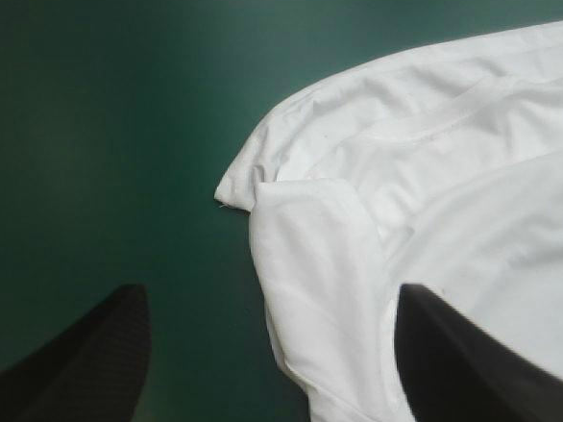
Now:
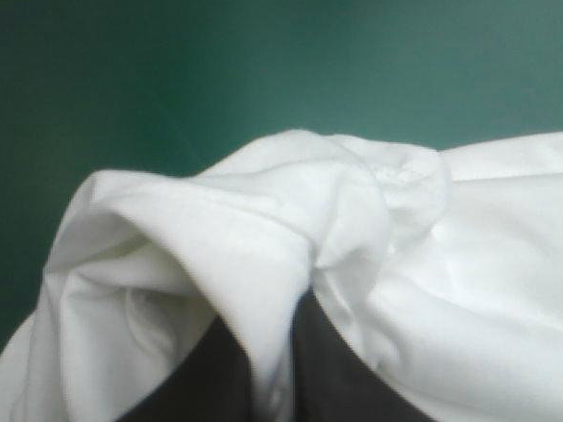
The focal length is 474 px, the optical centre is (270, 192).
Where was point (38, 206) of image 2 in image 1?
[209, 167]
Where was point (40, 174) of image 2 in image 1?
[206, 154]
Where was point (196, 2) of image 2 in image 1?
[253, 65]
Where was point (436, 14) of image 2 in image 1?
[366, 56]
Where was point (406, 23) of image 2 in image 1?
[353, 63]
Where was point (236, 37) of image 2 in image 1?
[276, 80]
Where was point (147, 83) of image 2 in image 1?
[240, 108]
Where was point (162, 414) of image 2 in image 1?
on the gripper
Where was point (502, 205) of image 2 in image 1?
[397, 141]
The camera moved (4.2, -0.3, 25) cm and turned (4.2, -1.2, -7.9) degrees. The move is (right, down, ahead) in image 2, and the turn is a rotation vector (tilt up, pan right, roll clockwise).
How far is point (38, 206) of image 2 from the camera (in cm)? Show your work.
Match in image 1: (209, 167)
Lens distortion: small
With the camera's turn undone = (209, 167) rotated by (-4.2, 1.2, 7.9) degrees = (221, 194)
Shift in x = 221 - 38 = 183 px
Pixels from centre = 221 - 270 = -49 px
Depth = (focal length × move right - pixels from centre × move ahead) / shift = (474 × 4.2 - (-49) × 25) / 183 = (1990.8 - (-1225)) / 183 = 3215.8 / 183 = 17.6 cm
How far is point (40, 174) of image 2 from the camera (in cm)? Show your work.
Match in image 1: (206, 154)
Lens distortion: small
With the camera's turn undone = (206, 154) rotated by (-4.2, 1.2, 7.9) degrees = (220, 181)
Shift in x = 220 - 40 = 180 px
Pixels from centre = 220 - 270 = -50 px
Depth = (focal length × move right - pixels from centre × move ahead) / shift = (474 × 4.2 - (-50) × 25) / 180 = (1990.8 - (-1250)) / 180 = 3240.8 / 180 = 18.0 cm
